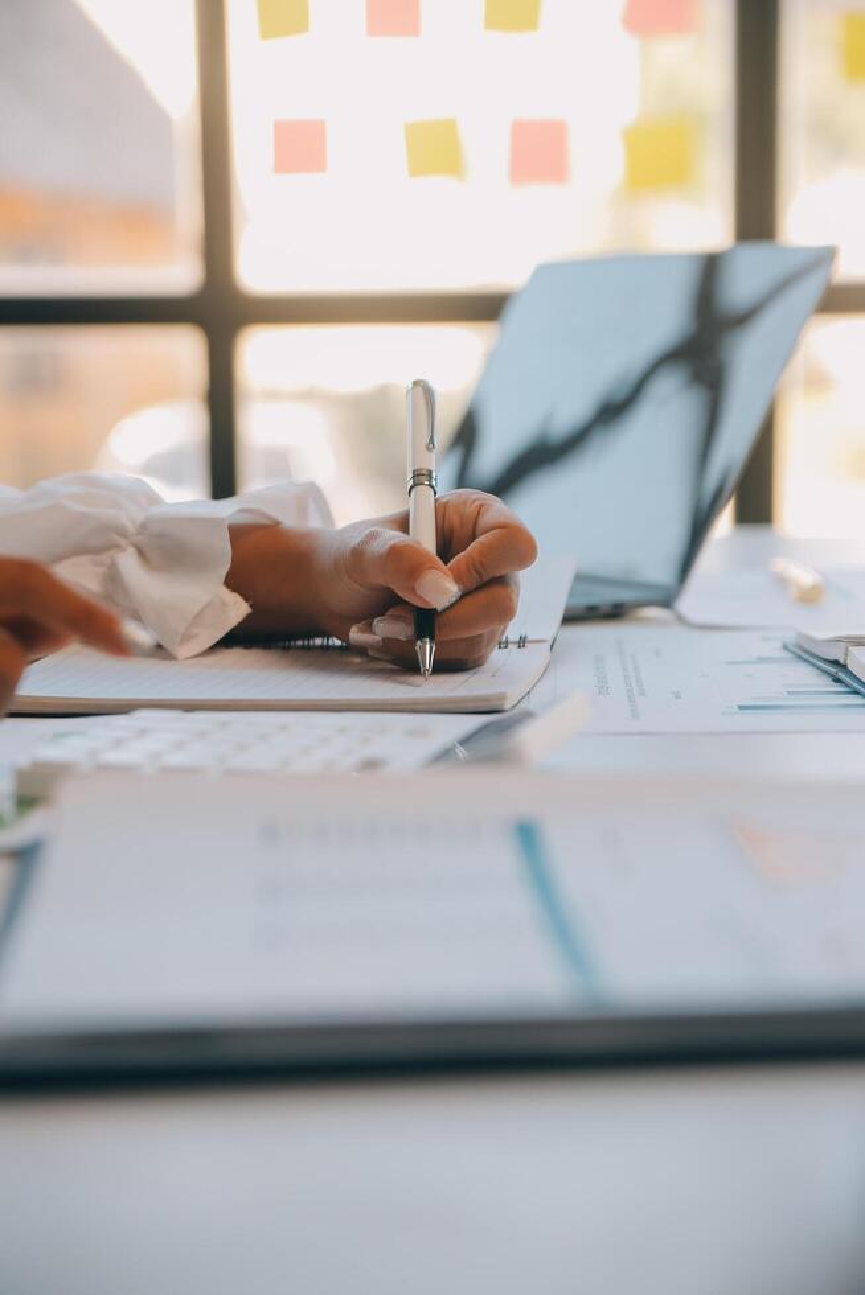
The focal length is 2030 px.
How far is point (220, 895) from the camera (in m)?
0.587
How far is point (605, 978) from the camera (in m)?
0.559
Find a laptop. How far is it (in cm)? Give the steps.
Pixel: (632, 406)
Opposite edges: (537, 535), (757, 242)
Apparent size = sqrt((757 - 537)**2 + (535 - 242)**2) = 366 px
Real size ~ 20.9 cm
Depth = focal length * real size / apparent size = 2030 * 20.9 / 366 = 115.9 cm
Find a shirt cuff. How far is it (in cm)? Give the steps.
Pixel: (193, 563)
Opposite edges: (122, 611), (315, 486)
Apparent size = sqrt((315 - 122)**2 + (611 - 486)**2) = 230 px
Real size ~ 11.0 cm
Depth = focal length * real size / apparent size = 2030 * 11.0 / 230 = 97.1 cm
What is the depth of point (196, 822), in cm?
61.1
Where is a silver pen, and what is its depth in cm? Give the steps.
Pixel: (422, 500)
Opposite edges: (419, 378), (425, 677)
Apparent size = sqrt((425 - 419)**2 + (677 - 378)**2) = 299 px
Real size ~ 13.5 cm
Depth = focal length * real size / apparent size = 2030 * 13.5 / 299 = 91.7 cm
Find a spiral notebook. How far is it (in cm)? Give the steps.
Pixel: (307, 674)
Opposite edges: (13, 706), (549, 650)
Apparent size = sqrt((549 - 13)**2 + (706 - 650)**2) = 539 px
Real size ~ 23.2 cm
Depth = focal length * real size / apparent size = 2030 * 23.2 / 539 = 87.4 cm
